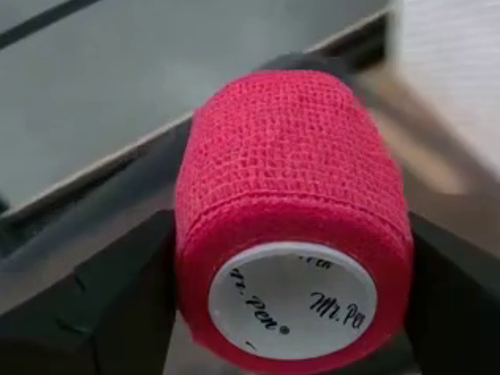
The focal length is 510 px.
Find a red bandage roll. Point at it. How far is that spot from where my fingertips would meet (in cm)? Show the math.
Where the fingertips would meet: pixel (278, 234), depth: about 11.0 cm
Red bandage roll: pixel (290, 219), depth: about 8.0 cm
Forward = object depth - fingertip depth = 8.0 - 11.0 = -3.0 cm
Right of the fingertips: about -0.1 cm
Down from the fingertips: about -0.7 cm
Distance = sqrt(forward^2 + right^2 + down^2) = sqrt((-3.0)^2 + (-0.1)^2 + (-0.7)^2) = 3.1 cm
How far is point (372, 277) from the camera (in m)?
0.084
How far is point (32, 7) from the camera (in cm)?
168.9
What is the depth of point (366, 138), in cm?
9.8
